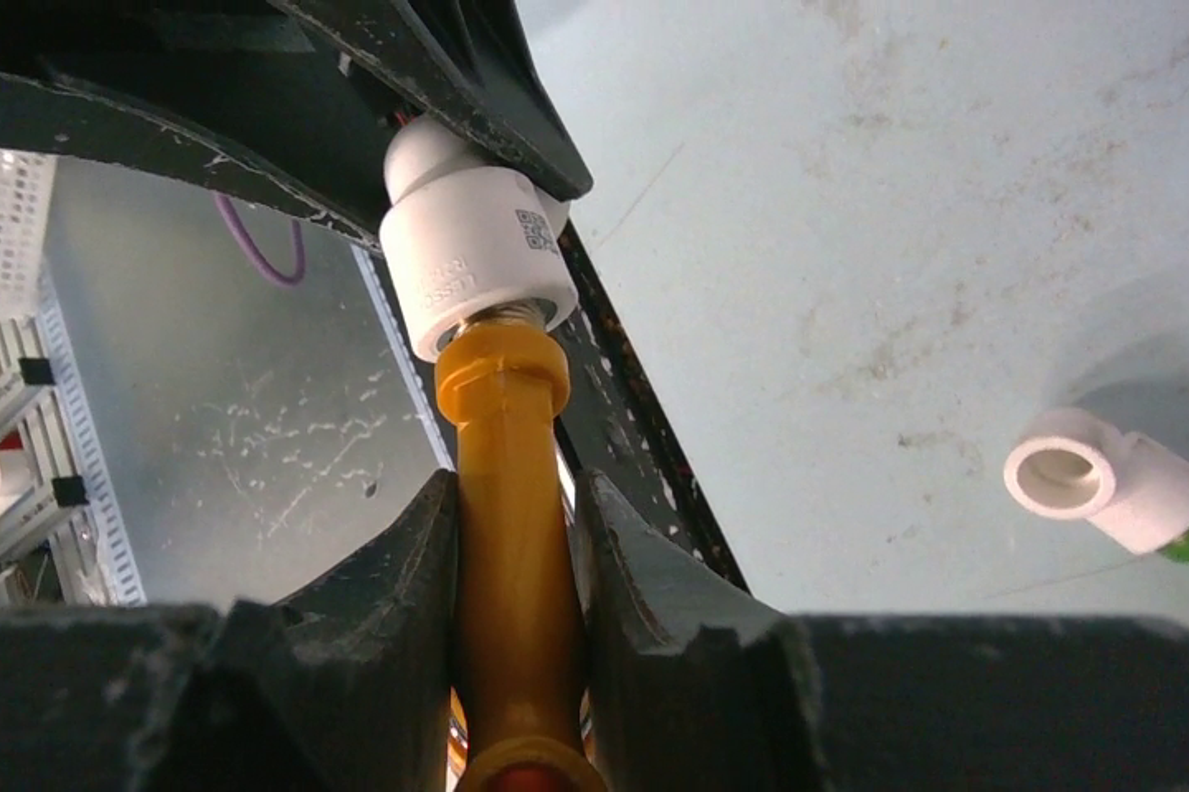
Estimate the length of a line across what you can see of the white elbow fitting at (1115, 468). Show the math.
Real span ~ 3.5 cm
Edge pixels: (1093, 524), (1130, 434)
Apparent span = sqrt((1130 - 1093)**2 + (524 - 434)**2) = 97 px
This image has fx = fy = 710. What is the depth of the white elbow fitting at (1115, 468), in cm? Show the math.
Depth = focal length * real span / apparent span = 710 * 3.5 / 97 = 25.6 cm
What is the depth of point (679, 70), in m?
0.371
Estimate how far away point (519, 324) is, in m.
0.145
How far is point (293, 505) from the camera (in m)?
0.509
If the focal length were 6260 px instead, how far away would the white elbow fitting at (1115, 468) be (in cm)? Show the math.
Depth = focal length * real span / apparent span = 6260 * 3.5 / 97 = 225.9 cm
